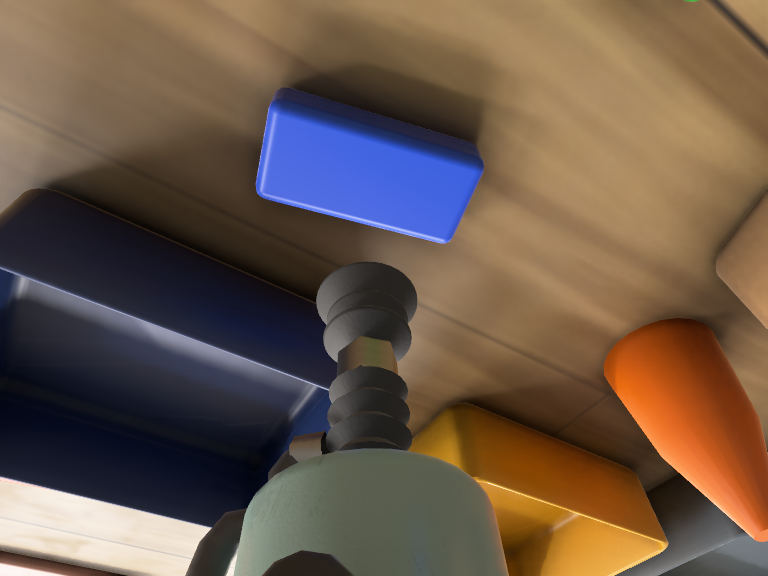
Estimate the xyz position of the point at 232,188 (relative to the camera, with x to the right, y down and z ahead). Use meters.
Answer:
(-0.054, -0.036, 0.181)

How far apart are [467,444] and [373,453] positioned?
179 millimetres

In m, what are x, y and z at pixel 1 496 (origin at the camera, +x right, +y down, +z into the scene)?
(-0.229, 0.125, 0.301)

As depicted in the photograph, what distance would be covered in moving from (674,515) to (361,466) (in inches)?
12.08

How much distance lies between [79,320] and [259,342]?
9.3cm

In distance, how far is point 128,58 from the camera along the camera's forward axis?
0.153m

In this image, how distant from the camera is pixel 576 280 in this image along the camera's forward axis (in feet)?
0.695

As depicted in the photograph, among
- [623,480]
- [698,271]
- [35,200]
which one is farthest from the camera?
[623,480]

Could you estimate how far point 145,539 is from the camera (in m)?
0.339

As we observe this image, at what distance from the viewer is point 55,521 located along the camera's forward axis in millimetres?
321

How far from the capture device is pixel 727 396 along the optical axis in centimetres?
19.9

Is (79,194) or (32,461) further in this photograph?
(32,461)

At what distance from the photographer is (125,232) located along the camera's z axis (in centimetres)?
17.9

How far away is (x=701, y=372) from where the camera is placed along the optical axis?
207 millimetres

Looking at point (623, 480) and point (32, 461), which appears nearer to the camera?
point (32, 461)

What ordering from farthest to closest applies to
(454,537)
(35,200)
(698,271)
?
(698,271) > (35,200) > (454,537)

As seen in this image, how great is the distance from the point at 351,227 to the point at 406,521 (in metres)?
0.141

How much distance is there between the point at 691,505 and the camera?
289 mm

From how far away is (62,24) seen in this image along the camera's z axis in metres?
0.147

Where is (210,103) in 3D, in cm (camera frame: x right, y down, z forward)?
(-5.6, -5.9, 16.2)

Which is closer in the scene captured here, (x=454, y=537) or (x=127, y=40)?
(x=454, y=537)

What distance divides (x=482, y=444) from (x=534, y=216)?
0.112 m

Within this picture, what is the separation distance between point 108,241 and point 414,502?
15.2 cm
